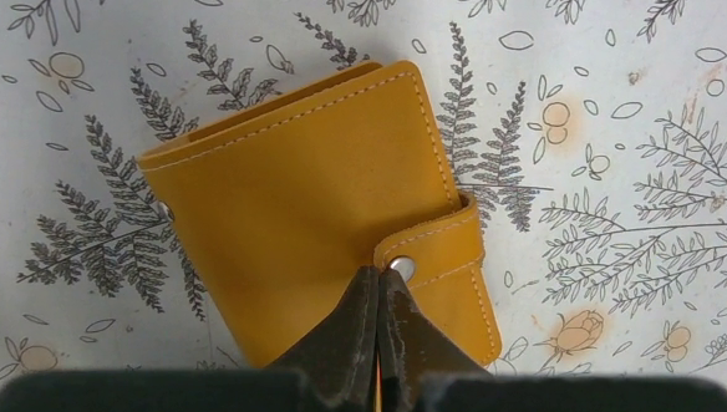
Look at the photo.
Operator: how far apart the spot at (532, 171) and the card holder seen at (304, 209)
Roughly is fine. Spell it out.
Robot: Eight centimetres
Operator: Given the spot at (573, 305) and the card holder seen at (304, 209), return the one closer to the camera.
Robot: The card holder seen at (304, 209)
Operator: Depth to the spot at (675, 329), please. Roughly is fine. Spell it out.
Robot: Twenty centimetres
Operator: Identify whichever of the spot at (293, 187) and the spot at (651, 252) lies farther from the camera.
Robot: The spot at (651, 252)
Operator: What's the length of the vector from the spot at (651, 252) to the spot at (86, 163)? Roughly is fine. Spell it out.
Robot: Nineteen centimetres
Operator: What's the range from the camera to the spot at (86, 163)? Roughly is fine. Spell it out.
Robot: Fifteen centimetres
Operator: What distance is the spot at (532, 171) from the camera at? Roughly is fine. Spell it out.
Robot: Seventeen centimetres
